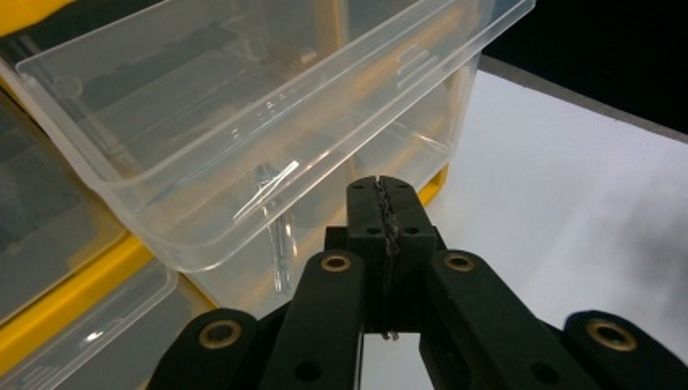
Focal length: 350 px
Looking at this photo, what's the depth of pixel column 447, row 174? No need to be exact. ~17 in
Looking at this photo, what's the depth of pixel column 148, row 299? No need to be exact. ~6 in
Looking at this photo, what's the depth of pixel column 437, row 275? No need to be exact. ~3 in
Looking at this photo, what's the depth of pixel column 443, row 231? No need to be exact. ~15 in
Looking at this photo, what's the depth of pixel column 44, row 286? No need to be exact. ~5 in
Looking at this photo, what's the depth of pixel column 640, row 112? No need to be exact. ~51 in
